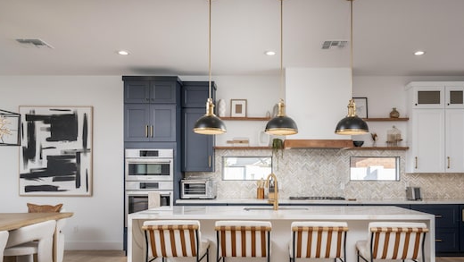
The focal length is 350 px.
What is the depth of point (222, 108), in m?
5.781
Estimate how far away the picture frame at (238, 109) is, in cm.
590.6
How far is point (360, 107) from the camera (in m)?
5.922
